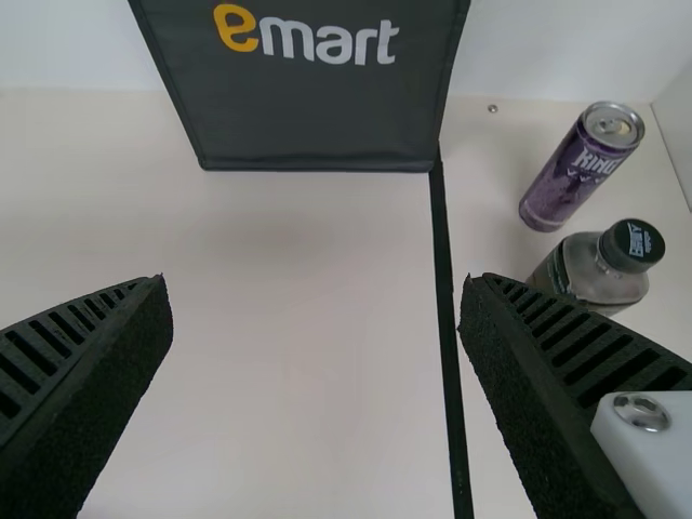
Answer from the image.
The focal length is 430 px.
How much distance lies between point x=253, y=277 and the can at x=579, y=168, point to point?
34.8 centimeters.
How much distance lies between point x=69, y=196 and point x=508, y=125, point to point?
56.9 centimeters.
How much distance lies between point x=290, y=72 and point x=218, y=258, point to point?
21.6 centimeters.
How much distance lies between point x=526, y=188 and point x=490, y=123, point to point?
10.9 centimeters.
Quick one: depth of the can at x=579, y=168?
40.0 centimeters.
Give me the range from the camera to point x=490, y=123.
57.2 centimeters.
